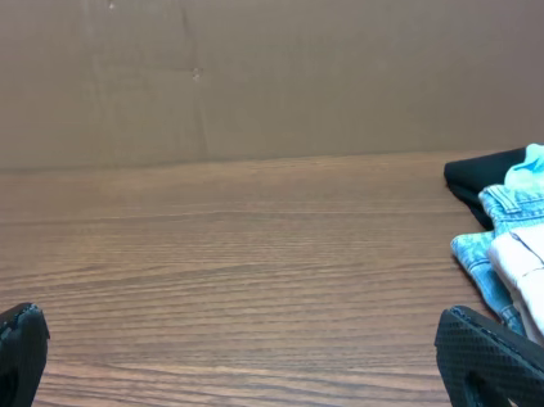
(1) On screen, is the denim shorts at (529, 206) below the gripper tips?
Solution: No.
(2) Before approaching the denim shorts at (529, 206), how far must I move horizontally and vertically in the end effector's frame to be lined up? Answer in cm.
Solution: Move the gripper 25.4 cm right and 10.7 cm down.
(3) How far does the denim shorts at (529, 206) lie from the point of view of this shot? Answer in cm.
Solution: That's 36.6 cm.
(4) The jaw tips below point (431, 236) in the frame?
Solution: Yes.
